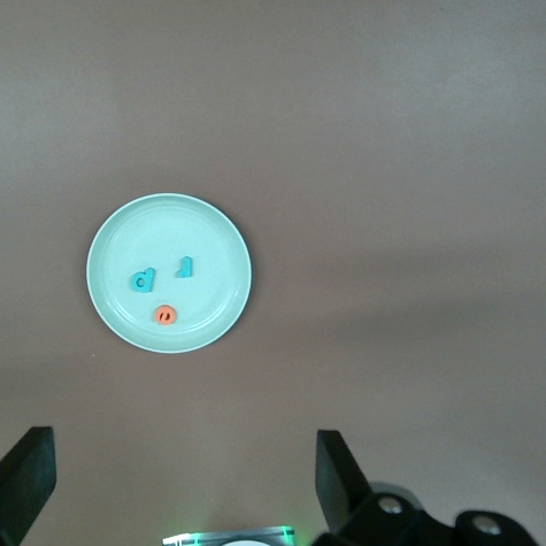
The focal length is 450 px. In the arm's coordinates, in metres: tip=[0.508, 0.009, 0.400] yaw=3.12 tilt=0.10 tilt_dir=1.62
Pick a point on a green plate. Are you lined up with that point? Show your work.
Green plate: at (113, 235)
Where the gripper would land: (204, 257)
Error right in the picture ≈ -0.111 m
Error up in the picture ≈ 0.032 m
Picture right, in the arm's axes = (cos(yaw), sin(yaw)) = (cos(3.12), sin(3.12)) = (-1.000, 0.022)
Picture up, in the arm's axes = (-sin(yaw), cos(yaw)) = (-0.022, -1.000)
Move = error right × picture right + error up × picture up = -0.111 × (-1.000, 0.022) + 0.032 × (-0.022, -1.000) = (0.110, -0.034) m
Goal = tip + move = (0.508, 0.009) + (0.110, -0.034) = (0.618, -0.025) m
Distance to move = √(0.110² + (-0.034)²) = 0.115 m
Lined up (within 0.02 m)? 0.115 ≥ 0.02, so no
